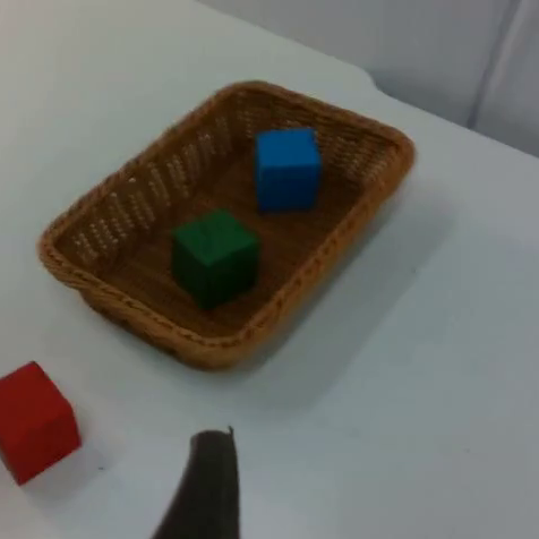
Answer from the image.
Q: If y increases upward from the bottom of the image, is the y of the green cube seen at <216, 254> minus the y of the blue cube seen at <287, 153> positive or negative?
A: negative
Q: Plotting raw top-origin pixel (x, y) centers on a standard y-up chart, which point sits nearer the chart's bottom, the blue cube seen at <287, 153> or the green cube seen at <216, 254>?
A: the blue cube
